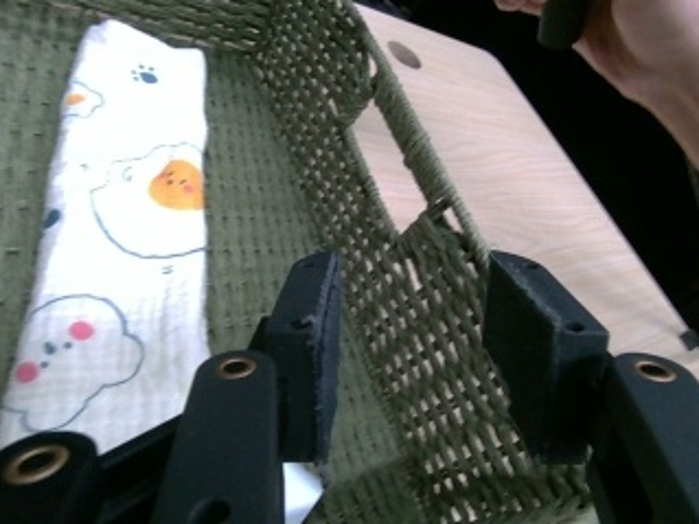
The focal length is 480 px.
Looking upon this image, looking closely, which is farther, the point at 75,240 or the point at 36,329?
the point at 75,240

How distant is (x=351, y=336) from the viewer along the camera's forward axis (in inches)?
11.58

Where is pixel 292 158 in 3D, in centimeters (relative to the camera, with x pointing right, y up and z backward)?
(-4.1, 7.6, -35.3)

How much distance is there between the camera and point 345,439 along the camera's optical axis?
0.841 feet

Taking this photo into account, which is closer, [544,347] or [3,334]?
[544,347]

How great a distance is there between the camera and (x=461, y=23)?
60.90 inches

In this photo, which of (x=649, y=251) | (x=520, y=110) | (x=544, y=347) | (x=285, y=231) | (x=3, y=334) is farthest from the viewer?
(x=649, y=251)

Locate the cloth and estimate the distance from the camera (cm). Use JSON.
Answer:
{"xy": [128, 196], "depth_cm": 24.0}

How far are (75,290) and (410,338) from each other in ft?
0.53

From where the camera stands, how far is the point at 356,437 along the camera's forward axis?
10.25 inches

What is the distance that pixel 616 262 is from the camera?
56.6 centimetres

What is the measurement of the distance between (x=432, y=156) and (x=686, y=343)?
0.49 m

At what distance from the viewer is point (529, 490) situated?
20.1 centimetres

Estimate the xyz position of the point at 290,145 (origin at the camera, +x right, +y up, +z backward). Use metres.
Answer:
(-0.043, 0.086, -0.355)

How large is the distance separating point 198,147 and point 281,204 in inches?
2.76

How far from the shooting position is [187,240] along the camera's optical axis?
0.786 ft

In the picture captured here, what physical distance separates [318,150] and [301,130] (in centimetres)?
2.8

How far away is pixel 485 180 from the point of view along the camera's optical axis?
20.12 inches

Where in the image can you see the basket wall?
(380, 130)
